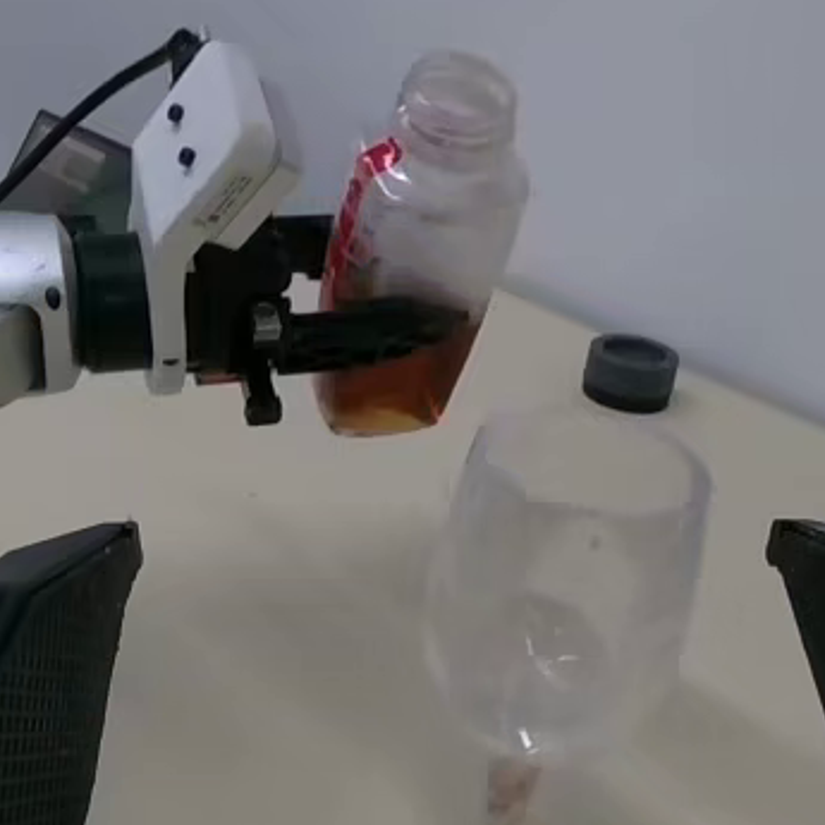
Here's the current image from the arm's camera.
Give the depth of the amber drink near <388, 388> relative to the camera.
~358 mm
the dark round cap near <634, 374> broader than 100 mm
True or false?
false
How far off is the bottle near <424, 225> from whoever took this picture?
~306 mm
